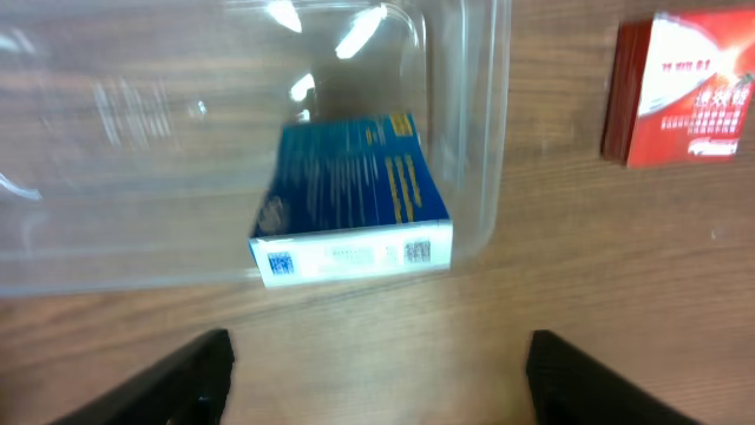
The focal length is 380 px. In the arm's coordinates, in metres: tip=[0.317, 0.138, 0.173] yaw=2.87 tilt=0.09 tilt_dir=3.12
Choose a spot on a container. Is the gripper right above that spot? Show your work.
Container: at (156, 87)
Where the gripper would land: (360, 236)
Gap right in the image: about -0.121 m
Gap up in the image: about 0.046 m
Image right, in the arm's axes = (cos(yaw), sin(yaw)) = (cos(2.87), sin(2.87)) = (-0.963, 0.268)
Image up, in the arm's axes = (-sin(yaw), cos(yaw)) = (-0.268, -0.963)
Move = gap right * image right + gap up * image up = -0.121 * (-0.963, 0.268) + 0.046 * (-0.268, -0.963) = (0.104, -0.077) m
Goal = tip + move = (0.317, 0.138) + (0.104, -0.077) = (0.421, 0.061) m
Length of the move = sqrt(0.104^2 + (-0.077)^2) = 0.129 m
Lined up (within 0.02 m)? 0.129 >= 0.02, so no
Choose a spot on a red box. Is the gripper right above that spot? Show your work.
Red box: at (680, 96)
Where the gripper would land: (360, 236)
Gap right in the image: about 0.192 m
Gap up in the image: about 0.044 m
Image right, in the arm's axes = (cos(yaw), sin(yaw)) = (cos(2.87), sin(2.87)) = (-0.963, 0.268)
Image up, in the arm's axes = (-sin(yaw), cos(yaw)) = (-0.268, -0.963)
Move = gap right * image right + gap up * image up = 0.192 * (-0.963, 0.268) + 0.044 * (-0.268, -0.963) = (-0.197, 0.009) m
Goal = tip + move = (0.317, 0.138) + (-0.197, 0.009) = (0.120, 0.147) m
Length of the move = sqrt((-0.197)^2 + 0.009^2) = 0.197 m
Lined up (within 0.02 m)? 0.197 >= 0.02, so no
